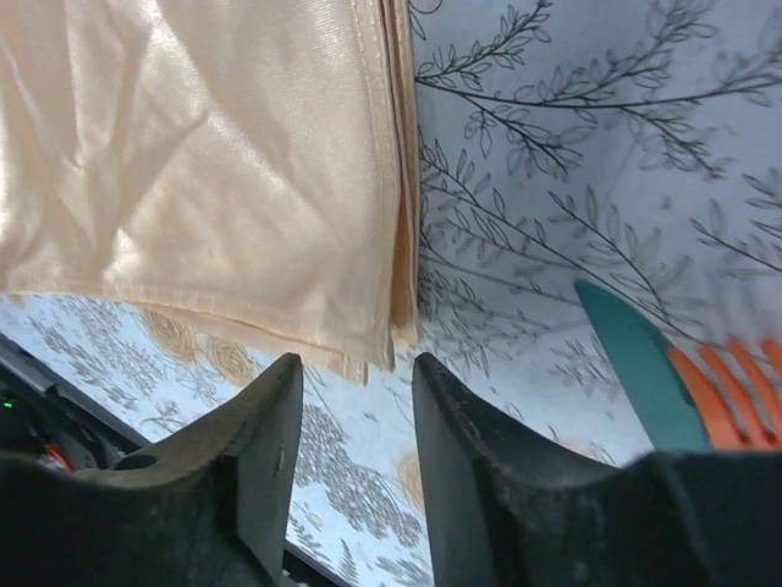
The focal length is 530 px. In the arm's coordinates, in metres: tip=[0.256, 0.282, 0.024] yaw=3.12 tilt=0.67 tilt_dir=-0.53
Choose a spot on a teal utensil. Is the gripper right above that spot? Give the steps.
Teal utensil: pixel (637, 345)
Going straight down, the gripper lands at: (378, 344)
Offset right in the image ≈ 0.065 m
Offset up in the image ≈ 0.021 m
Image right, in the arm's axes = (cos(yaw), sin(yaw)) = (cos(3.12), sin(3.12)) = (-1.000, 0.022)
Image up, in the arm's axes = (-sin(yaw), cos(yaw)) = (-0.022, -1.000)
Move = offset right × image right + offset up × image up = 0.065 × (-1.000, 0.022) + 0.021 × (-0.022, -1.000) = (-0.065, -0.020) m
Target = tip + move = (0.256, 0.282) + (-0.065, -0.020) = (0.191, 0.262) m
Length of the move = √((-0.065)² + (-0.020)²) = 0.068 m
Lined up (within 0.02 m)? 0.068 ≥ 0.02, so no
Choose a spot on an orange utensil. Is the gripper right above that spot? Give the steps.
Orange utensil: pixel (744, 431)
Going straight down, the gripper lands at: (378, 344)
Offset right in the image ≈ 0.090 m
Offset up in the image ≈ 0.008 m (as if seen from straight overhead; perspective puts the point's pixel below the landing spot)
Image right, in the arm's axes = (cos(yaw), sin(yaw)) = (cos(3.12), sin(3.12)) = (-1.000, 0.022)
Image up, in the arm's axes = (-sin(yaw), cos(yaw)) = (-0.022, -1.000)
Move = offset right × image right + offset up × image up = 0.090 × (-1.000, 0.022) + 0.008 × (-0.022, -1.000) = (-0.090, -0.006) m
Target = tip + move = (0.256, 0.282) + (-0.090, -0.006) = (0.166, 0.276) m
Length of the move = √((-0.090)² + (-0.006)²) = 0.090 m
Lined up (within 0.02 m)? 0.090 ≥ 0.02, so no
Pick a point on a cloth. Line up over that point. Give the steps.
Cloth: pixel (169, 140)
Going straight down, the gripper lands at: (378, 344)
Offset right in the image ≈ -0.085 m
Offset up in the image ≈ 0.047 m
Image right, in the arm's axes = (cos(yaw), sin(yaw)) = (cos(3.12), sin(3.12)) = (-1.000, 0.022)
Image up, in the arm's axes = (-sin(yaw), cos(yaw)) = (-0.022, -1.000)
Move = offset right × image right + offset up × image up = -0.085 × (-1.000, 0.022) + 0.047 × (-0.022, -1.000) = (0.084, -0.049) m
Target = tip + move = (0.256, 0.282) + (0.084, -0.049) = (0.340, 0.233) m
Length of the move = √(0.084² + (-0.049)²) = 0.097 m
Already lined up (within 0.02 m)? 0.097 ≥ 0.02, so no
